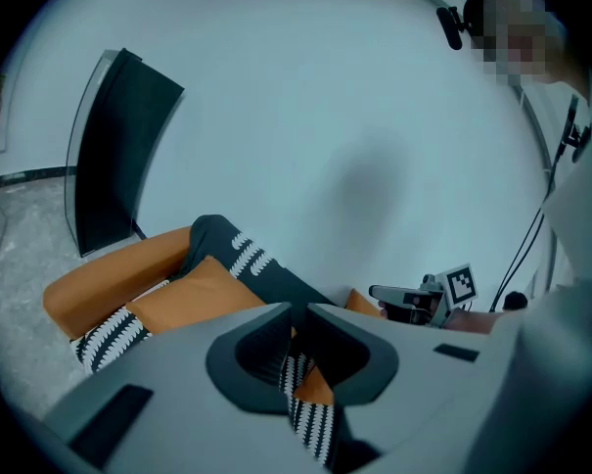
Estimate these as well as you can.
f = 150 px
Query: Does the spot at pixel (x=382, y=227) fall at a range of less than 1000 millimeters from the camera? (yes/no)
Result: Yes.
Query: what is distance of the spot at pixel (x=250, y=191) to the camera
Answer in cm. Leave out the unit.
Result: 55.7
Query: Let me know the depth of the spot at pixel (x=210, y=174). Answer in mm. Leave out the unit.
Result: 552
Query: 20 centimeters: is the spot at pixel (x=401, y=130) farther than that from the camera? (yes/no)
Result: Yes.
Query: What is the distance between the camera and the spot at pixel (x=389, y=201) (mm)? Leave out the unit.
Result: 512
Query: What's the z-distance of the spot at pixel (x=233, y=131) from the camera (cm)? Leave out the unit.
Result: 49.4
